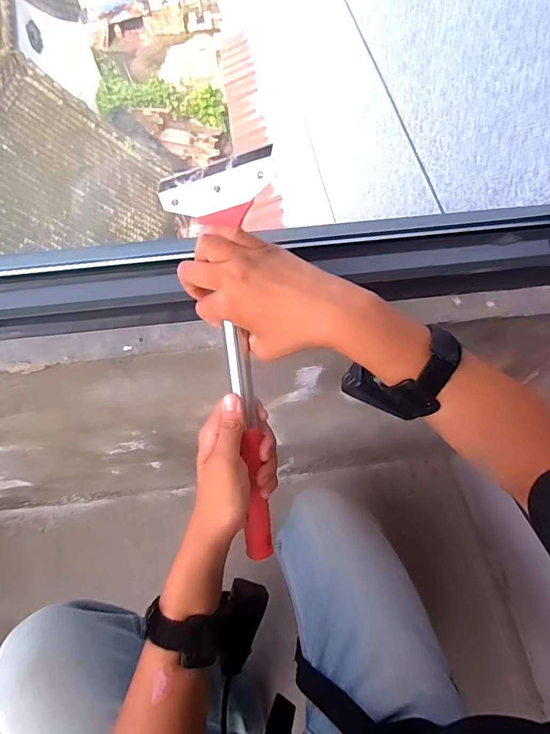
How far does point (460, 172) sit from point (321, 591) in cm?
72.3

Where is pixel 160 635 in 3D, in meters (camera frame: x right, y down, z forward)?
(-0.088, 0.206, 0.317)

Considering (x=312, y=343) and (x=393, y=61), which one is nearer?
(x=312, y=343)

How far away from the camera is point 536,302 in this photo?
44.8cm

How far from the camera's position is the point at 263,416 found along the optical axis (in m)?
0.371

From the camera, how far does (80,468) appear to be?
0.748 meters

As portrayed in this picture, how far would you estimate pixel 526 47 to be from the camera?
54.0 cm

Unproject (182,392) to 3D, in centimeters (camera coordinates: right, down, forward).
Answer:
(-11.6, 3.2, 52.0)

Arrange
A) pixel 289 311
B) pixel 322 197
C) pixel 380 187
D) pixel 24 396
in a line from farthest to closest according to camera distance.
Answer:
pixel 322 197 > pixel 380 187 > pixel 24 396 > pixel 289 311

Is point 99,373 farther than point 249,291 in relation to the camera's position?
Yes

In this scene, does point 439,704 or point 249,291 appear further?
point 439,704

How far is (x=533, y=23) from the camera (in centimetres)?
52.3

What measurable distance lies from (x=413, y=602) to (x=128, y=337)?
1.703ft

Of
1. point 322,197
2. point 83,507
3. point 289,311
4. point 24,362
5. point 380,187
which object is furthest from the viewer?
point 322,197

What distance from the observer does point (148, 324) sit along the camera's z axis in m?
0.447

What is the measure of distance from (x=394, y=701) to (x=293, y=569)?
204 mm

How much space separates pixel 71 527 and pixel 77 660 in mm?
548

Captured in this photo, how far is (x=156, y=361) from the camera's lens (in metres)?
0.449

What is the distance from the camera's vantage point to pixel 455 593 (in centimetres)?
82.7

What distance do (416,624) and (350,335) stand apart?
1.507 feet

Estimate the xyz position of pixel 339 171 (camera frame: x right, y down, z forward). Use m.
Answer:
(0.266, -0.808, 1.707)

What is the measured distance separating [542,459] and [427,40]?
846 mm

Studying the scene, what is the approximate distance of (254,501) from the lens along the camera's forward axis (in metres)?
0.365
